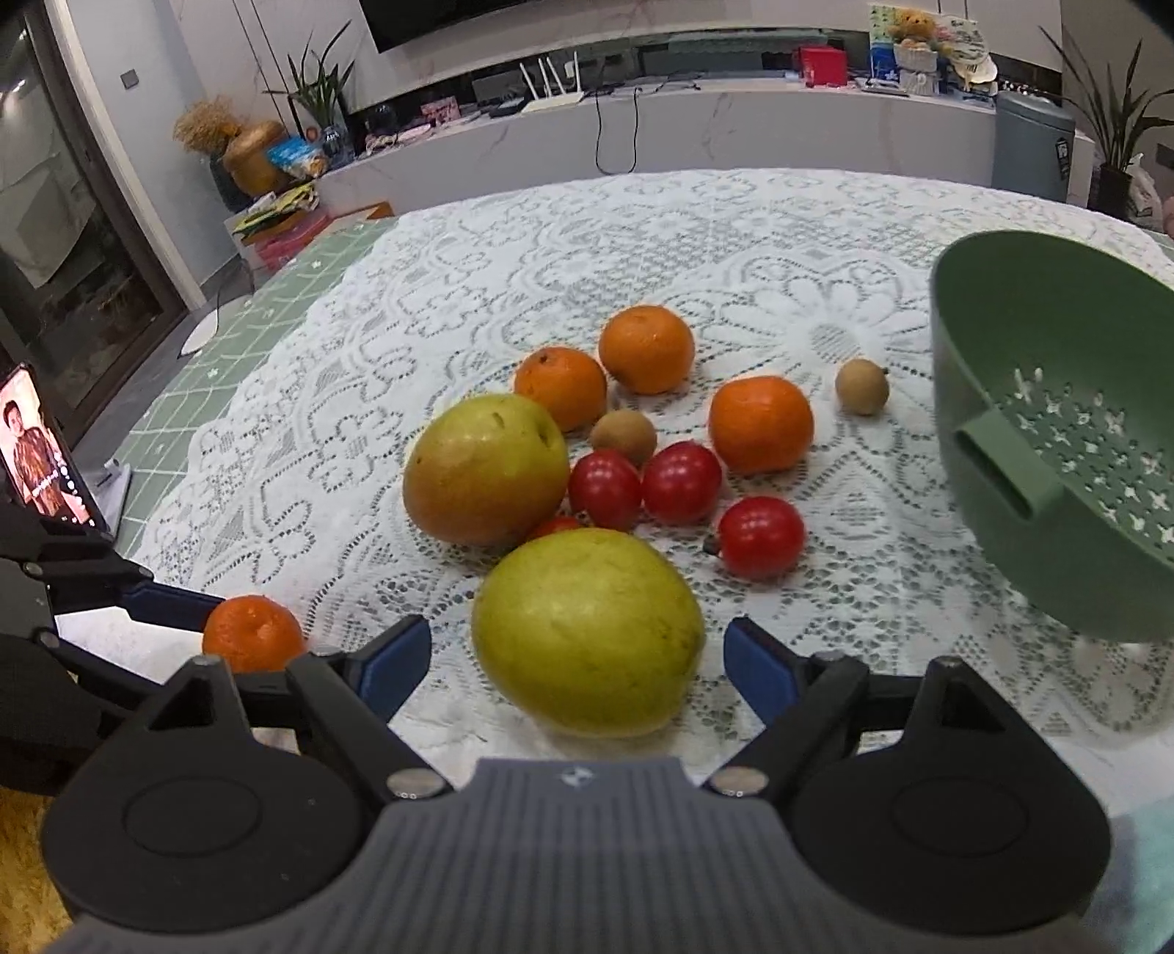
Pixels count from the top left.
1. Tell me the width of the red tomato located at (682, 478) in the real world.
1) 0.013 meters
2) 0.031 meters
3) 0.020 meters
2) 0.031 meters
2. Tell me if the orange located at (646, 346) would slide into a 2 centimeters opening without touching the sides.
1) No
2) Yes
1) No
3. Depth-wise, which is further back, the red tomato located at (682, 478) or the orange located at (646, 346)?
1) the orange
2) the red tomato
1) the orange
